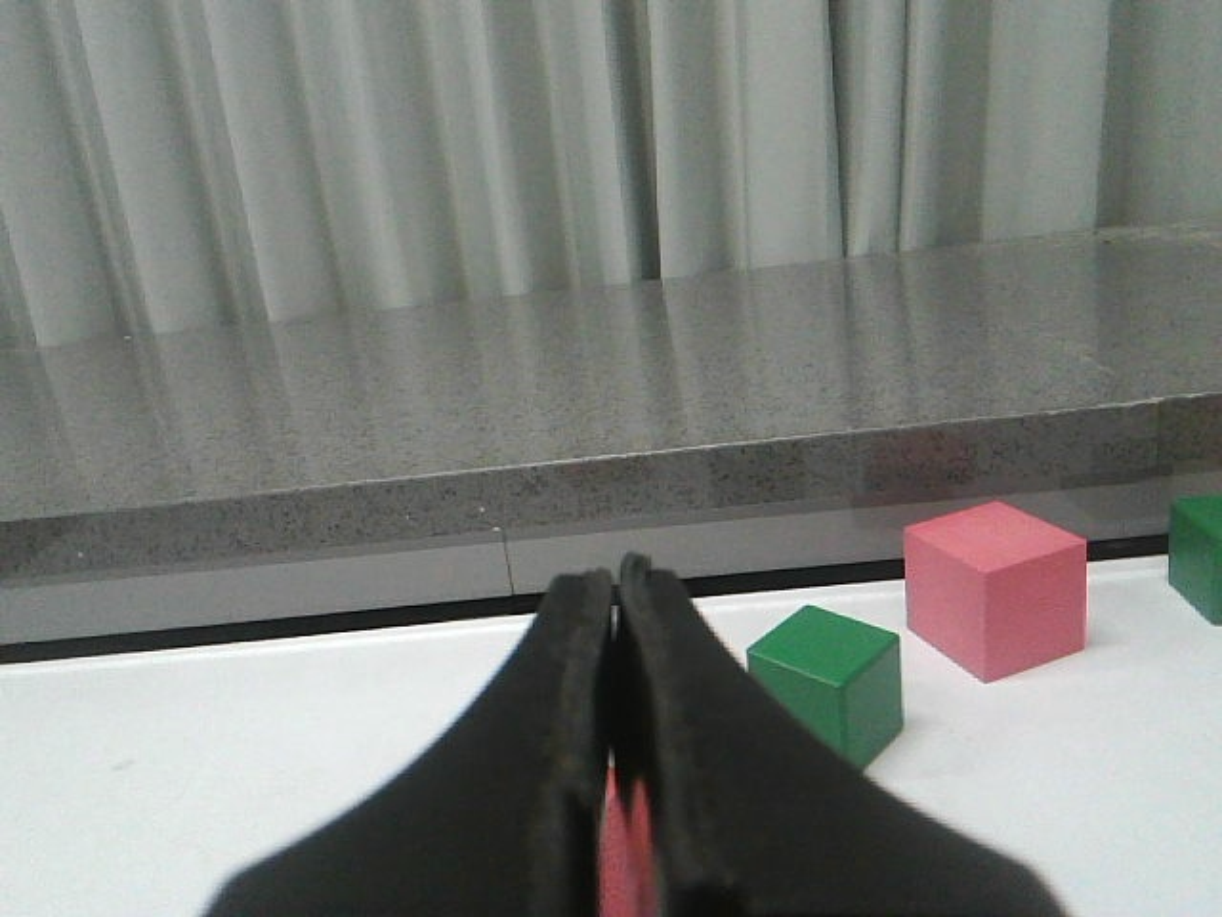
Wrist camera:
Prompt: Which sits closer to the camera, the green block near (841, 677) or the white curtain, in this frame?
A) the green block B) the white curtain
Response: A

